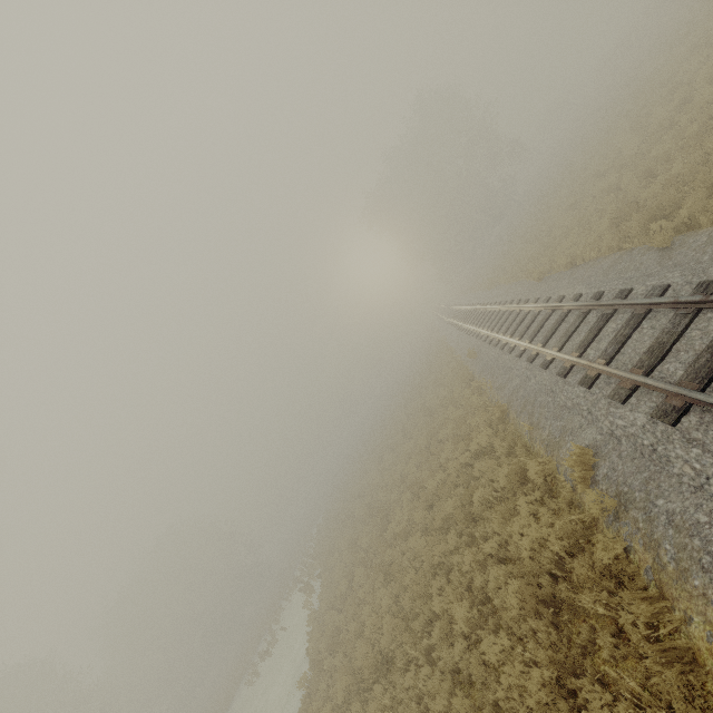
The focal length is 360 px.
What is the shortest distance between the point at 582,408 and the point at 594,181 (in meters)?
15.3

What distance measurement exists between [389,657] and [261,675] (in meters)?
21.7

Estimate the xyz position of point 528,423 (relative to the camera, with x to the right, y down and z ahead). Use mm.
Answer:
(4557, 1784, 9438)

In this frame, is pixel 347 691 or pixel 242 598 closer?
pixel 347 691

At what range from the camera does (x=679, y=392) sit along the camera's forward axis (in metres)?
4.99

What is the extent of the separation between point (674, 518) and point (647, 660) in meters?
1.61

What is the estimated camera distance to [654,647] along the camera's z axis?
3939 mm

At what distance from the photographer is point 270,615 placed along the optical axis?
3262 centimetres

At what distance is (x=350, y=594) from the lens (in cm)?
1577

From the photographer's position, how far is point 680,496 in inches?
179

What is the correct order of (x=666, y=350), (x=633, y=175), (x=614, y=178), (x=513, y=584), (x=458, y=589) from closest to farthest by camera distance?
(x=666, y=350) < (x=513, y=584) < (x=458, y=589) < (x=633, y=175) < (x=614, y=178)

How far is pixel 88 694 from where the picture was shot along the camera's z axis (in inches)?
1288

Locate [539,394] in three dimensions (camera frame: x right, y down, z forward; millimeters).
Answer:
(4976, 1044, 9680)

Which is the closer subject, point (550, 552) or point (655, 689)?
point (655, 689)

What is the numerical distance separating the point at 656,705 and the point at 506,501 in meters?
4.68

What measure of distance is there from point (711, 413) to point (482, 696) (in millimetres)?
5645

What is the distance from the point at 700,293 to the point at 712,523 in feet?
13.0

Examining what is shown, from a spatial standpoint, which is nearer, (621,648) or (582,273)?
(621,648)

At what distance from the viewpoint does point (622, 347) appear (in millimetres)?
7230

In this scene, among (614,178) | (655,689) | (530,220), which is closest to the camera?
(655,689)
